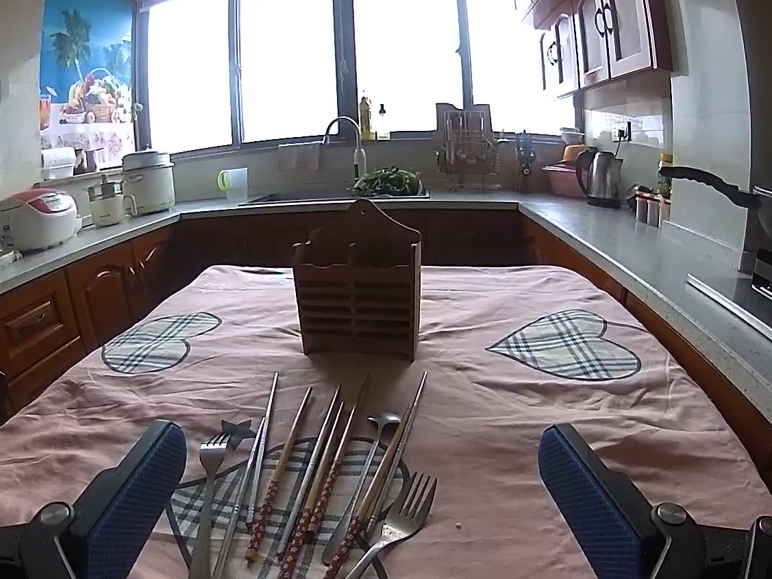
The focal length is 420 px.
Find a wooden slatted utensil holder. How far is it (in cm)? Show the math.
Position in the image: (357, 268)
Endpoints: (353, 352), (359, 200)
Size in pixels = √((359 - 353)² + (352 - 200)²) = 152 px
Real size ≈ 19.0 cm
Distance from the camera = focal length · real size / size in pixels = 420 · 19.0 / 152 = 52.5 cm
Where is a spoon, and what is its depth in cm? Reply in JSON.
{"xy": [383, 420], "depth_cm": 38.1}
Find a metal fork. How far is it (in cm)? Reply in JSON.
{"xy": [403, 522], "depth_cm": 26.8}
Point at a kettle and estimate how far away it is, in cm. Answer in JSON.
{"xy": [596, 166], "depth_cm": 142.6}
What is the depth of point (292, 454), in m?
0.345
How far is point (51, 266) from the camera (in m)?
1.007
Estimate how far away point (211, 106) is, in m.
2.264
